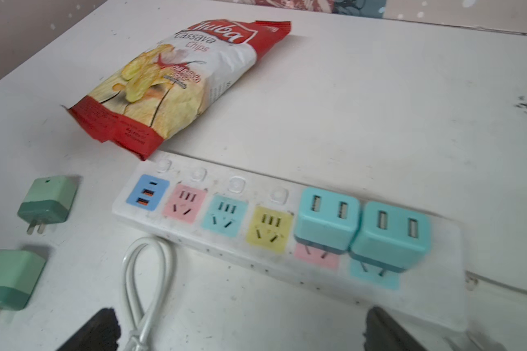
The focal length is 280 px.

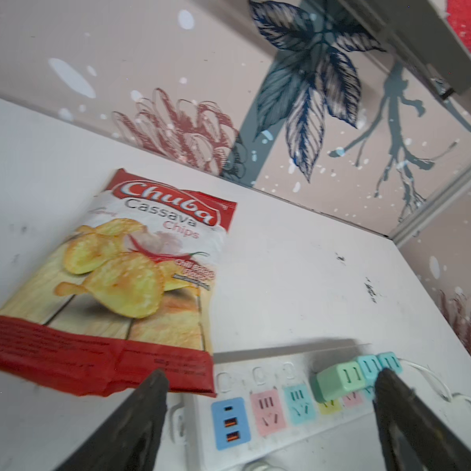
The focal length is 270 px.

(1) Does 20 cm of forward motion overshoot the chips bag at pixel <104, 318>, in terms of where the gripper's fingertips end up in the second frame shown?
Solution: yes
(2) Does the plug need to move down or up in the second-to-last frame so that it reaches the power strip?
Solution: up
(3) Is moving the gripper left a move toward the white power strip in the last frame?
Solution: yes
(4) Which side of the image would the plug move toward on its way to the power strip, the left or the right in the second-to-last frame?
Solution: right
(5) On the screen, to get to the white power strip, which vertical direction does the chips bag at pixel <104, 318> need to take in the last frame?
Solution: down
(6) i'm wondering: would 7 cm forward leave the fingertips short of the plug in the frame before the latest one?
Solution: yes
